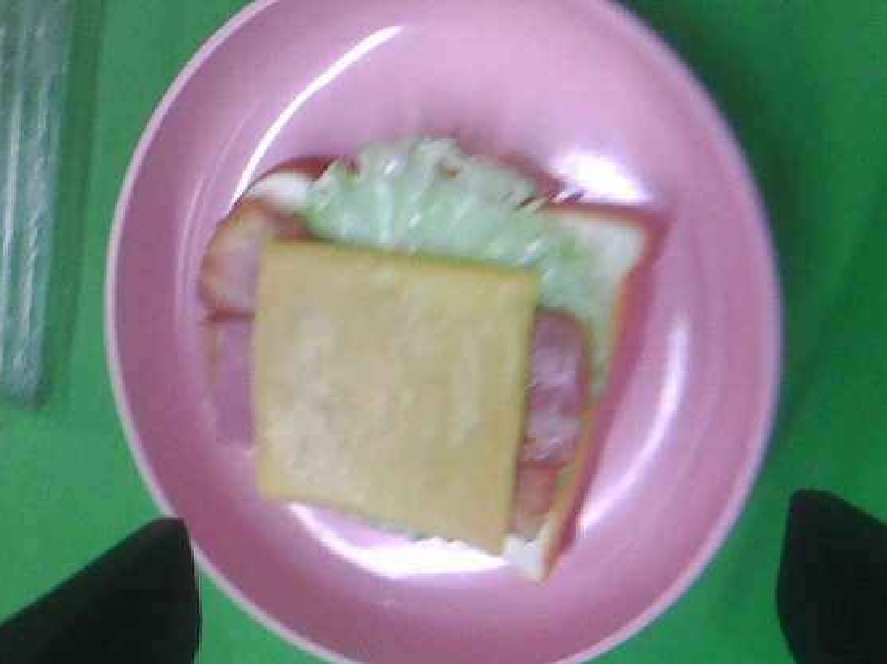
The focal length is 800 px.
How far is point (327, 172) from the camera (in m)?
0.233
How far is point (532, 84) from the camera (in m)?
0.231
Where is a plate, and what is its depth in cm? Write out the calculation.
Pixel: (565, 87)
Edges: (108, 343), (778, 343)
Apparent size = 778 − 108 = 670 px
Real size ≈ 20.5 cm
Depth = focal length × real size ÷ apparent size = 800 × 20.5 ÷ 670 = 24.5 cm
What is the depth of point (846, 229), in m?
0.216
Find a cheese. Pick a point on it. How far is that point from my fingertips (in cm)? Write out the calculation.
Where the fingertips would meet: pixel (474, 563), depth ≈ 12.0 cm
Cheese: pixel (393, 360), depth ≈ 23.1 cm
Forward = object depth − fingertip depth = 23.1 − 12.0 = 11.1 cm
Right of the fingertips ≈ -2.3 cm
Down from the fingertips ≈ -3.0 cm
Distance = √(forward² + right² + down²) = √(11.1² + (-2.3)² + (-3.0)²) = 11.7 cm
